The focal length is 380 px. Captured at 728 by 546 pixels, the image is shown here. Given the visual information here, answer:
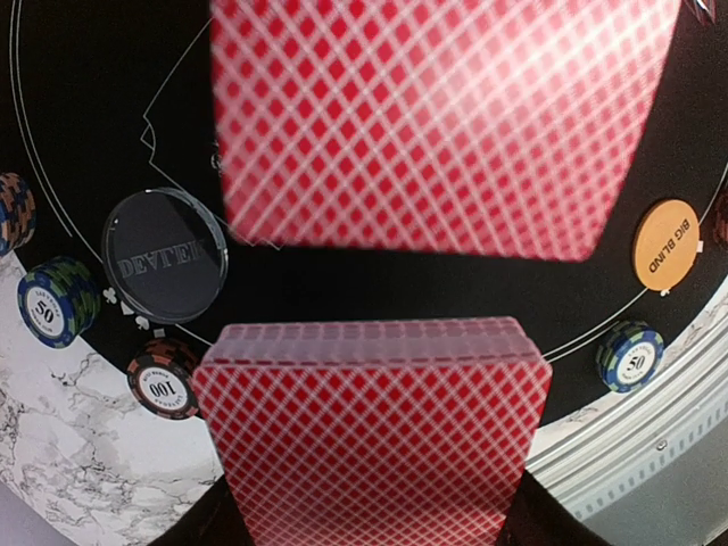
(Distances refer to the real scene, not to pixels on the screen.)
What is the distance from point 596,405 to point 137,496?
329 millimetres

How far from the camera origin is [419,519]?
7.4 centimetres

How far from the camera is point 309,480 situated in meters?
0.070

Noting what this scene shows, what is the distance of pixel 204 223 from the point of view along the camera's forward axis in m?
0.143

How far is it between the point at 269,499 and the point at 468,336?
0.055m

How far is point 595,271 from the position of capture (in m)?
0.163

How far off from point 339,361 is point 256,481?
35 mm

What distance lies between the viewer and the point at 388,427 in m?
0.065

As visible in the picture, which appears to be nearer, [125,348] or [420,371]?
[420,371]

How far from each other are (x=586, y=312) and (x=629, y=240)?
0.042 m

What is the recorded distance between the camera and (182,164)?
13.9 cm

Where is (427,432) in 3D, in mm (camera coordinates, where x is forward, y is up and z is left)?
(65, -28, -10)

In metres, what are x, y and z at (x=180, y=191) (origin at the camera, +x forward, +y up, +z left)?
(0.142, 0.037, 0.078)

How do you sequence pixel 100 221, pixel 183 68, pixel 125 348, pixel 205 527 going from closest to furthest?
pixel 205 527
pixel 183 68
pixel 100 221
pixel 125 348

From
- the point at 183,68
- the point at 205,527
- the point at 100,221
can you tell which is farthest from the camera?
the point at 100,221

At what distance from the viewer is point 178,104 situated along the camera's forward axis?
0.130m

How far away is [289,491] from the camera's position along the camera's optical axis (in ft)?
0.233

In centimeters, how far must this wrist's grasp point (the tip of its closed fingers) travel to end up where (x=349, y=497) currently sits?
2.4

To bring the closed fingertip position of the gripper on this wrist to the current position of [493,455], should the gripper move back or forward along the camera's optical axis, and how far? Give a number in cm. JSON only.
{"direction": "back", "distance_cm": 2.5}

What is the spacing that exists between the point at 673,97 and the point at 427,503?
0.199m

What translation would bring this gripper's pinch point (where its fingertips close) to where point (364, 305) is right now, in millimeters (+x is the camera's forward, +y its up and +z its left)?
(72, 42, 4)

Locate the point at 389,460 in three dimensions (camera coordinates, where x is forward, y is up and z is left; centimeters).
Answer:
(6.8, -3.4, -0.4)

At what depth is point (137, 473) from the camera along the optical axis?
0.212m

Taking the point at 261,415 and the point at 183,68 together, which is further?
the point at 183,68

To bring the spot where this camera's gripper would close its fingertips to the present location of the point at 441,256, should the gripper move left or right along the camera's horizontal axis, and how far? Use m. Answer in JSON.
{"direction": "right", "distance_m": 0.028}

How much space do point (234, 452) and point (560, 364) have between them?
171 mm

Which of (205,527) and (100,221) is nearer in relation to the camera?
(205,527)
